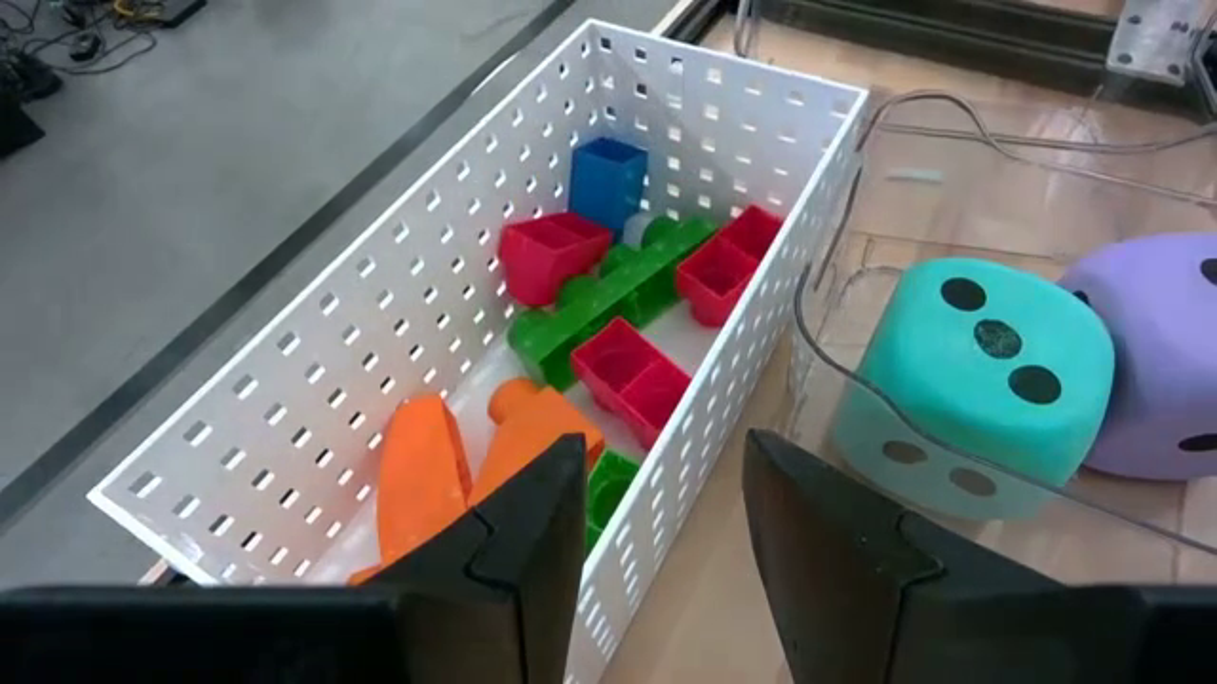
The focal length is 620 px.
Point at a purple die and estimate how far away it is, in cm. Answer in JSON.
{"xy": [1143, 282], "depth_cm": 24.2}
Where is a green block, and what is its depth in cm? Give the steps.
Pixel: (632, 293)
Endpoints: (599, 272), (641, 326)
Size in pixels = √((641 - 599)² + (326 - 272)²) = 68 px
True size ≈ 3.6 cm
Distance = focal length × true size / size in pixels = 620 × 3.6 / 68 = 32.8 cm
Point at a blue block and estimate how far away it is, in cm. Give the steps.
Pixel: (611, 162)
Endpoints: (600, 222), (613, 139)
Size in pixels = √((613 - 600)² + (222 - 139)²) = 84 px
True size ≈ 4.8 cm
Distance = focal length × true size / size in pixels = 620 × 4.8 / 84 = 35.4 cm
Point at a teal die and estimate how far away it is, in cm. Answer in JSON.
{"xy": [991, 354], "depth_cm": 22.7}
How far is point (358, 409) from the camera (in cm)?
26.4
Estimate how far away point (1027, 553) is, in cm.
26.8
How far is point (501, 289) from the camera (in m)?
0.33
